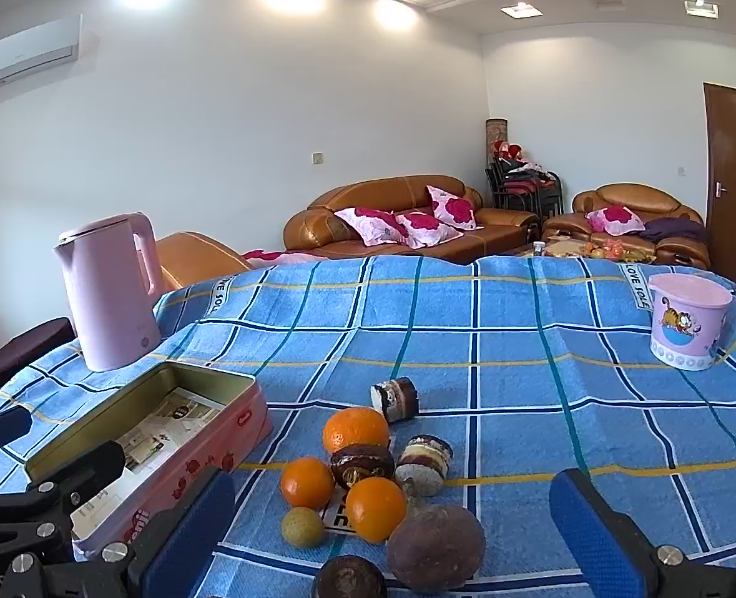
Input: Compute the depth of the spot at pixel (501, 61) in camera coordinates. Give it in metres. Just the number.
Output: 3.854
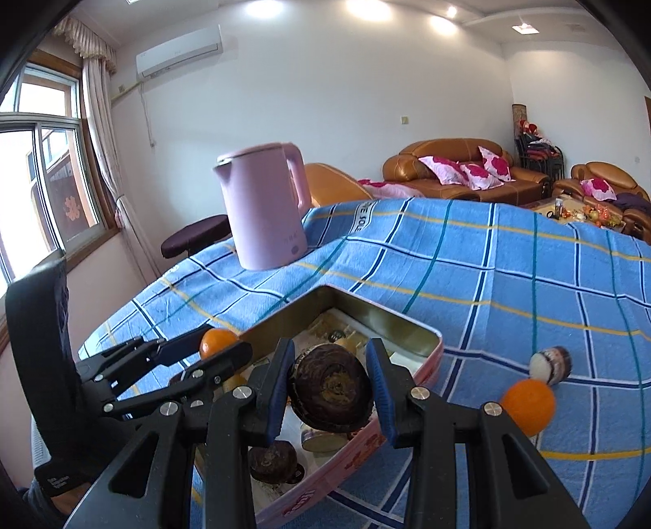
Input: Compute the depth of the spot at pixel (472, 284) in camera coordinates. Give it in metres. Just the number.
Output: 0.284
